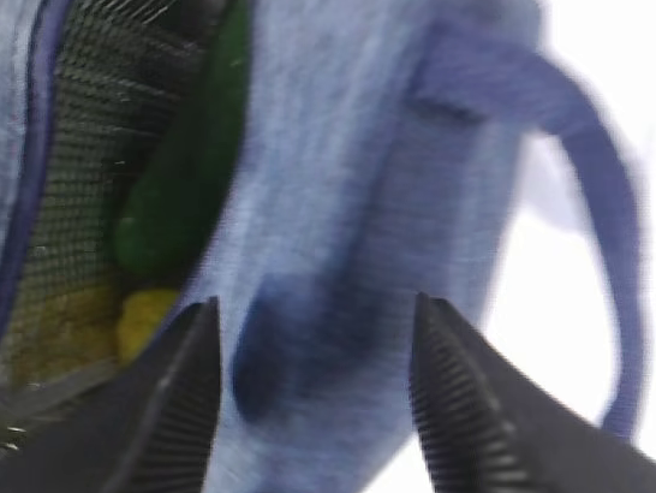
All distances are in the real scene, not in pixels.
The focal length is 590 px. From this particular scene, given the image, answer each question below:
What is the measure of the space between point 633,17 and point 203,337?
24.7cm

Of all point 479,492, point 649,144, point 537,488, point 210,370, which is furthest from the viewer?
point 649,144

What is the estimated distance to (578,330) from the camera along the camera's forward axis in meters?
0.268

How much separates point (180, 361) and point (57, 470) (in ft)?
0.103

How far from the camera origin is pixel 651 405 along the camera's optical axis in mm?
251

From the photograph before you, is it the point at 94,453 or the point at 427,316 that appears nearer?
the point at 94,453

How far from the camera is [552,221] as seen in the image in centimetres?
26.9

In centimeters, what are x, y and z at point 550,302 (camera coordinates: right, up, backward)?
(10.1, -2.5, -27.2)

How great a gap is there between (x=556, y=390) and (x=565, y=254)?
0.062 m

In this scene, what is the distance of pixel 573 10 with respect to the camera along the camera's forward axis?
0.268 m

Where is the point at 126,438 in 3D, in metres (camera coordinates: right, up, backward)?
(-0.025, -0.024, -0.076)

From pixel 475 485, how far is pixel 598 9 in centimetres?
24.5

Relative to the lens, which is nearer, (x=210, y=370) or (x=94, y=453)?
(x=94, y=453)

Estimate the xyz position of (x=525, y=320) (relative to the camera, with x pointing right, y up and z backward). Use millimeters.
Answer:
(91, -34, -278)

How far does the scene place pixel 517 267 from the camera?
0.906 ft

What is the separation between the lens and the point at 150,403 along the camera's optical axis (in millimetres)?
85

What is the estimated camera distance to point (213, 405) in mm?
124

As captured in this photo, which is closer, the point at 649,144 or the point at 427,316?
the point at 427,316

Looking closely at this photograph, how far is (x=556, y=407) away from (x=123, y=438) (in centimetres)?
5.7

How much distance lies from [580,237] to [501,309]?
48 mm

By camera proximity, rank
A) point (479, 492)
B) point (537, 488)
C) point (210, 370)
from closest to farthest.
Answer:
point (537, 488), point (479, 492), point (210, 370)

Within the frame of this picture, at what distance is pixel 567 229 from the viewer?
0.267 m

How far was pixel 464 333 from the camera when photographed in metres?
0.101
